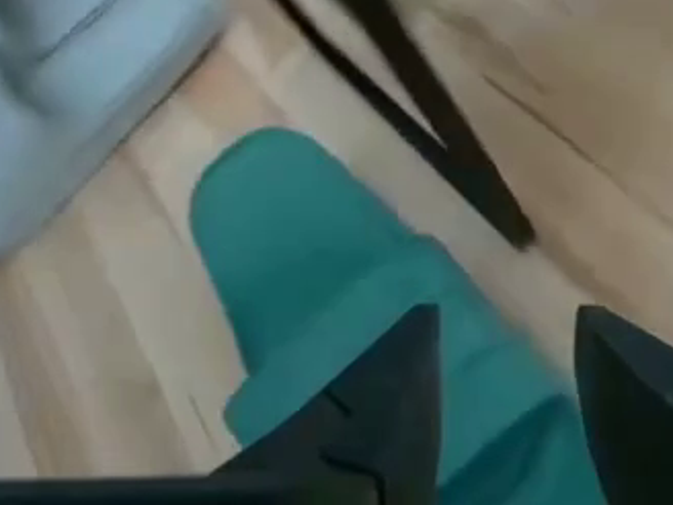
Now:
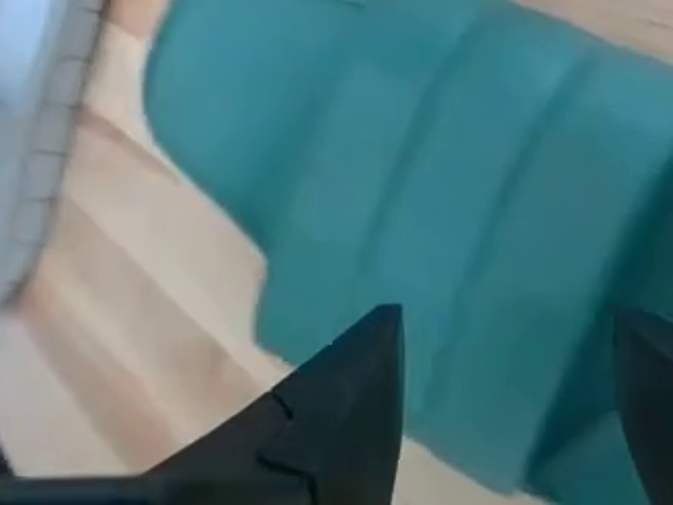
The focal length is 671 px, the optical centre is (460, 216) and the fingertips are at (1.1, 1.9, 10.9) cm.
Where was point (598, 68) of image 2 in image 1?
[496, 353]
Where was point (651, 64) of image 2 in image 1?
[528, 359]
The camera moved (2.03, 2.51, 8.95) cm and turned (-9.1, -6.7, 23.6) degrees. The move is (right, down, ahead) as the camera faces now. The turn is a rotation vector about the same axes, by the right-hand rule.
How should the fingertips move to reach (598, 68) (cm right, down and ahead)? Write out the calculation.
In image 1: (496, 353)
Lens distortion: small
Without the rotation = (496, 353) rotated by (9.1, 6.7, -23.6) degrees = (603, 207)
Disparity in y = 207 - 68 = 139 px
Pixels from centre = 207 - 216 = -9 px
Depth = (focal length * move down - pixels from centre * move ahead) / disparity = (671 * 2.51 - (-9) * 8.95) / 139 = (1684.21 - (-80.55)) / 139 = 1764.76 / 139 = 12.7 cm
Right of the camera = (x - centre x) * depth / focal length = (598 - 460) * 12.7 / 671 = 2.6 cm
Down from the camera = (y - centre y) * depth / focal length = (68 - 216) * 12.7 / 671 = -2.8 cm
From the fingertips = (right, down, depth) - fingertips = (2.6, -2.8, 12.7) - (1.1, 1.9, 10.9) = (1.5, -4.7, 1.8) cm
Between the fingers? no
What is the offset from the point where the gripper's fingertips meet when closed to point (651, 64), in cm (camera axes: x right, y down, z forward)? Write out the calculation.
In image 1: (528, 359)
Lens distortion: small
Without the rotation = (528, 359) rotated by (9.1, 6.7, -23.6) degrees = (635, 200)
Disparity in y = 200 - 64 = 136 px
Pixels from centre = 200 - 216 = -16 px
Depth = (focal length * move down - pixels from centre * move ahead) / disparity = (671 * 2.51 - (-16) * 8.95) / 136 = (1684.21 - (-143.2)) / 136 = 1827.41 / 136 = 13.4 cm
Right of the camera = (x - centre x) * depth / focal length = (651 - 460) * 13.4 / 671 = 3.8 cm
Down from the camera = (y - centre y) * depth / focal length = (64 - 216) * 13.4 / 671 = -3.0 cm
From the fingertips = (right, down, depth) - fingertips = (3.8, -3.0, 13.4) - (1.1, 1.9, 10.9) = (2.7, -4.9, 2.5) cm
Between the fingers? no
